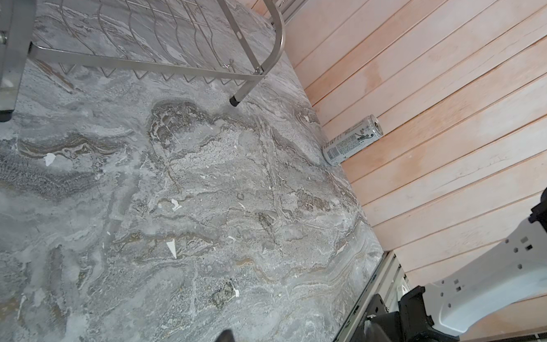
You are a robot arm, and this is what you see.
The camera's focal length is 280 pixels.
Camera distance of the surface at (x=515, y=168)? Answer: 59.7 cm.
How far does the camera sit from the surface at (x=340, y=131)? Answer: 81.2 cm.
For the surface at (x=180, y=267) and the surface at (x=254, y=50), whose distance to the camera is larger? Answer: The surface at (x=254, y=50).
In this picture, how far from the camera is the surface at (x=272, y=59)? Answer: 45.0 cm.
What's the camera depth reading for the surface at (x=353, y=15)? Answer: 76.1 cm.
